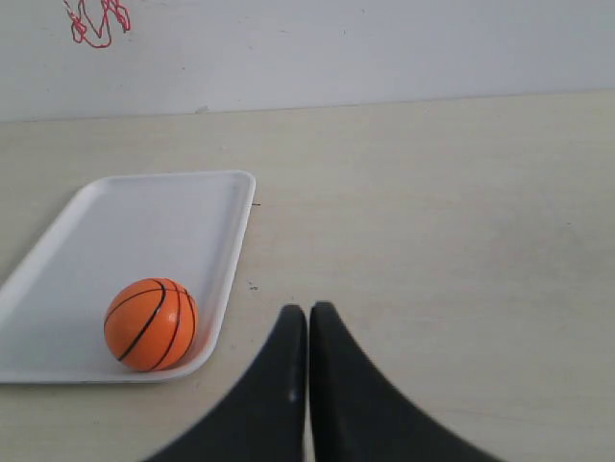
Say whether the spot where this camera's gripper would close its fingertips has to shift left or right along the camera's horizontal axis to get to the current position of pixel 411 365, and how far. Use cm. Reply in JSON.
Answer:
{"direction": "right", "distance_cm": 7.1}

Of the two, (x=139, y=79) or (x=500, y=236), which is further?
(x=139, y=79)

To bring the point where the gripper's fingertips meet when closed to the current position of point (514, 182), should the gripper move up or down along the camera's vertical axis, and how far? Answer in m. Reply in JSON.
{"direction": "up", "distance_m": 0.061}

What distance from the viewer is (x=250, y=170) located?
1.786ft

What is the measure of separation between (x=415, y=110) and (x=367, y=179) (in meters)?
0.20

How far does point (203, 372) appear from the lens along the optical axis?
324 mm

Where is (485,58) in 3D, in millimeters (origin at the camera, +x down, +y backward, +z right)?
(-197, -616, 232)

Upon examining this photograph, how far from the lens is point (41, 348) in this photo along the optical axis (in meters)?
0.35

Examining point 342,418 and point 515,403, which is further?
point 515,403

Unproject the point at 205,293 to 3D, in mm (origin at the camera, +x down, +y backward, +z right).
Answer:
(67, -385, -82)

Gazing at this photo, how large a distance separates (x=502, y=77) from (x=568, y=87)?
8.8 centimetres

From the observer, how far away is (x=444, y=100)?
66.9 centimetres

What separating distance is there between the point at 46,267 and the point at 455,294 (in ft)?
1.16

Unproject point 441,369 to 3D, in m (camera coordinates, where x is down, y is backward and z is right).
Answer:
(0.104, -0.314, 0.089)

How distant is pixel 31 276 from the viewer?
0.41 metres

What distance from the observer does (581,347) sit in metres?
0.32

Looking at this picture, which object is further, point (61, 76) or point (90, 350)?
point (61, 76)

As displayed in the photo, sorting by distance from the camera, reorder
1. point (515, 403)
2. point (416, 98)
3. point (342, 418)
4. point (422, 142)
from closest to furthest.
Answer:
point (342, 418)
point (515, 403)
point (422, 142)
point (416, 98)

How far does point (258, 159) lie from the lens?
56.7 cm

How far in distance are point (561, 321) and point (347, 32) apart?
0.43m

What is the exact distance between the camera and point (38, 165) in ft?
1.92

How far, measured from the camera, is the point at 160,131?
64.8 cm

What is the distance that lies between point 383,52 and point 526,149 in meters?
0.22

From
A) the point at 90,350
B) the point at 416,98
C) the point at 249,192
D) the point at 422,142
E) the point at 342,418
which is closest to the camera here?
the point at 342,418

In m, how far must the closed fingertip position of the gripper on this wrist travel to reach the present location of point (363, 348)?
0.22

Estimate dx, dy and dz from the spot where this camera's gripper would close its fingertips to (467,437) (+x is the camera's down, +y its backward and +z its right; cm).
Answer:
(9.8, -15.5, 9.3)

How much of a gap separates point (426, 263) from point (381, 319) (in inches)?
2.91
